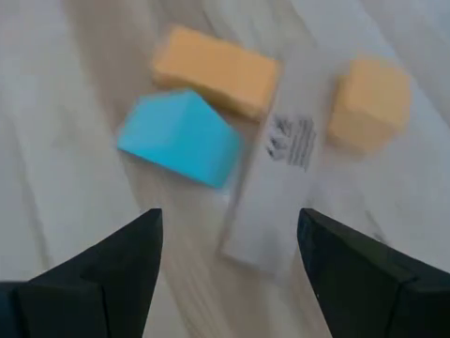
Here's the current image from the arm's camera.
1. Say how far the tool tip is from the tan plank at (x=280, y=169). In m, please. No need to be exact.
0.06 m away.
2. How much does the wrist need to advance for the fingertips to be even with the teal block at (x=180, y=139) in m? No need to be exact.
Approximately 0.03 m.
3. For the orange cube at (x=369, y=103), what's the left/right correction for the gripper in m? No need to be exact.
About 0.06 m to the right, I think.
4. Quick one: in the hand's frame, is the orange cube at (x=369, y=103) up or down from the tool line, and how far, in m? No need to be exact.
It's 0.04 m up.
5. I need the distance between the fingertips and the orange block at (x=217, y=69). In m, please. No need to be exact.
My estimate: 0.08 m.
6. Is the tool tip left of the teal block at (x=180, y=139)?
no
